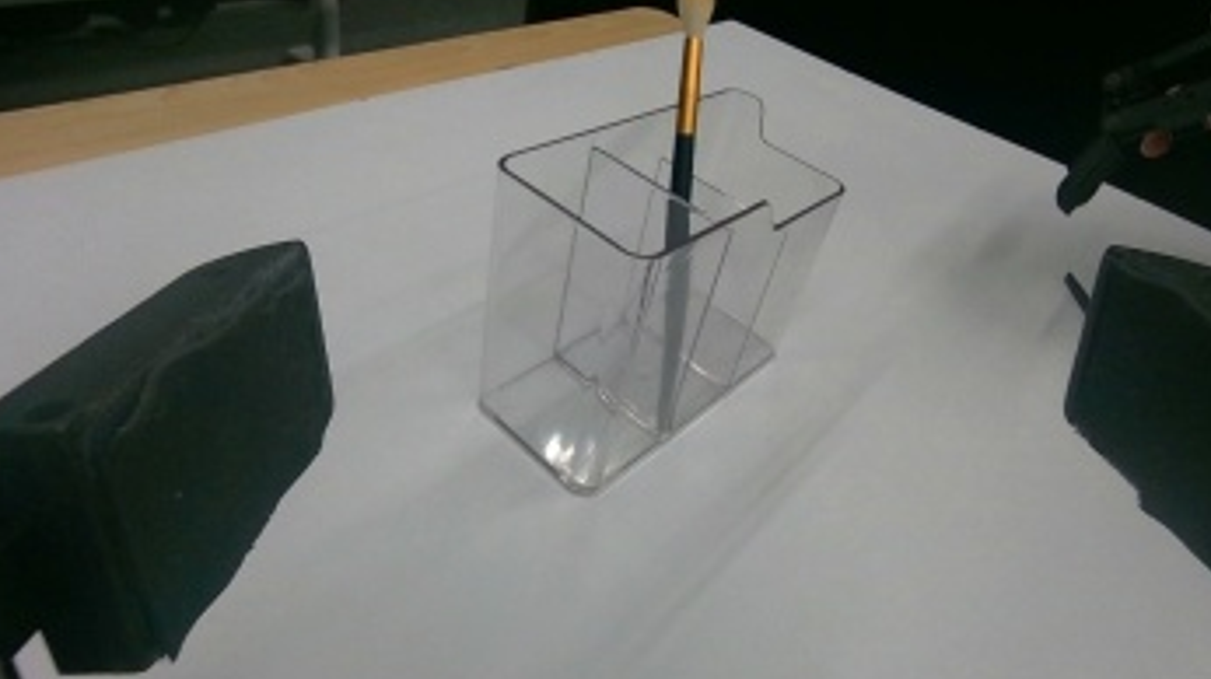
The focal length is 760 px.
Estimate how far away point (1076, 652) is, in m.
0.25
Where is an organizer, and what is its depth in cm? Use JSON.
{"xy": [645, 281], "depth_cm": 20.4}
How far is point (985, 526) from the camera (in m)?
0.29
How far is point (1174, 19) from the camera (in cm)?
80.6
